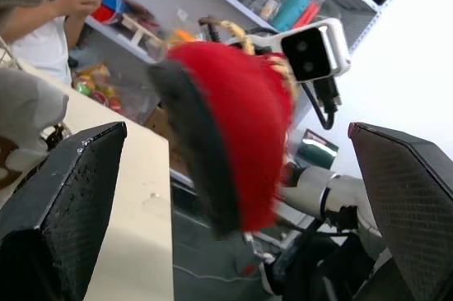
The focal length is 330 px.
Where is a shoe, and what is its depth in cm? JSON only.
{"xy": [232, 134], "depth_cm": 10.6}
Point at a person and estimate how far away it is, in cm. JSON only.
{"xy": [44, 18], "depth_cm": 96.6}
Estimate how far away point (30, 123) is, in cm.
23.9
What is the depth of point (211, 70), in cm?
11.4
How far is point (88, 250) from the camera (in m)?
0.076
